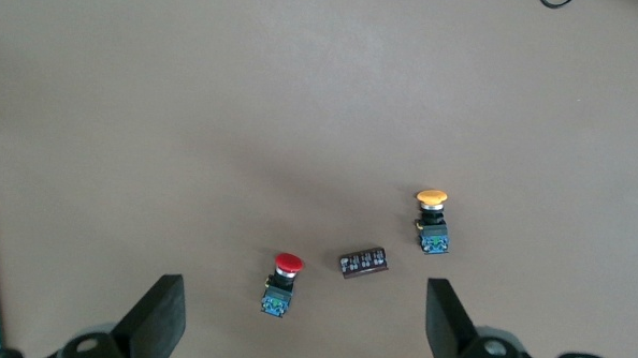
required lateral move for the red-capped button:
left
